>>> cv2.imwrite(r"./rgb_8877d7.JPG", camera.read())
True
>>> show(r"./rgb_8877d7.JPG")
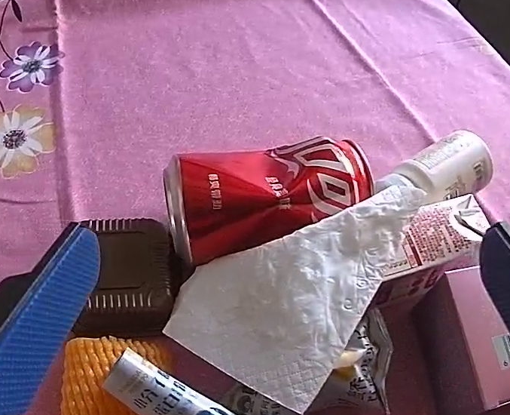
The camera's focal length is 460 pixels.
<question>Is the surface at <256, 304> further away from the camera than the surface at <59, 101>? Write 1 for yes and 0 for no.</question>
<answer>0</answer>
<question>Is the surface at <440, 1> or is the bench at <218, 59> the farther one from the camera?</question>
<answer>the surface at <440, 1></answer>
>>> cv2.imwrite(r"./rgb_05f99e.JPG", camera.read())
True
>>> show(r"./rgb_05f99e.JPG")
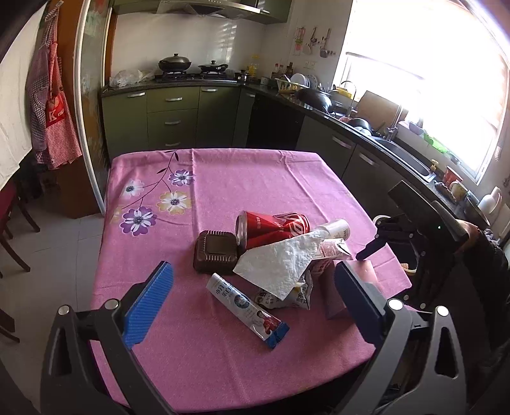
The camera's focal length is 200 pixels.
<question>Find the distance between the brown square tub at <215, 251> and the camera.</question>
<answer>about 0.276 m</answer>
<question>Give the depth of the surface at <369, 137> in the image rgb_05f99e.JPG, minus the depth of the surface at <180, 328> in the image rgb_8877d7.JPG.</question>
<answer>0.624 m</answer>
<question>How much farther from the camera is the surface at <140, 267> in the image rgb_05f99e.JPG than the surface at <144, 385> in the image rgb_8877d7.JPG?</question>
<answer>0.071 m</answer>
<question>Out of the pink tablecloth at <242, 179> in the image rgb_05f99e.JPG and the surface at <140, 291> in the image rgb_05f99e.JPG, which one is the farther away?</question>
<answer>the pink tablecloth at <242, 179> in the image rgb_05f99e.JPG</answer>
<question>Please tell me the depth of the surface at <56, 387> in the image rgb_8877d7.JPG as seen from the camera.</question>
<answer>about 0.230 m</answer>
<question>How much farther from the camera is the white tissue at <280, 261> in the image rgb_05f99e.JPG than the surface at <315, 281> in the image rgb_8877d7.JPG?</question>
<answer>0.036 m</answer>
